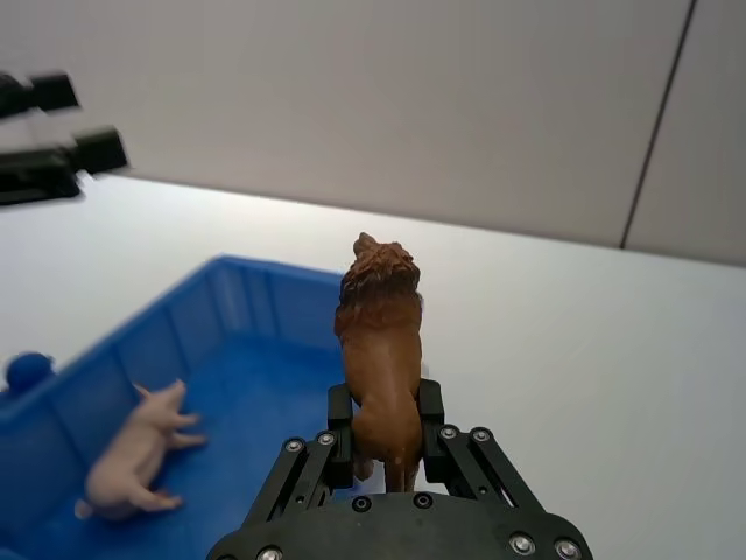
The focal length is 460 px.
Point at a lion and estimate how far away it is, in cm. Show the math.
Position in the image: (379, 338)
Endpoints: (377, 458), (379, 243)
Apparent size = sqrt((379 - 377)^2 + (458 - 243)^2) = 215 px
Physical size: about 7.6 cm
Depth = focal length * physical size / apparent size = 460 * 7.6 / 215 = 16.3 cm
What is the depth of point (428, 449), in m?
0.15
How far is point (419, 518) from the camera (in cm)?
10.6
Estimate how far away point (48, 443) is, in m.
0.26
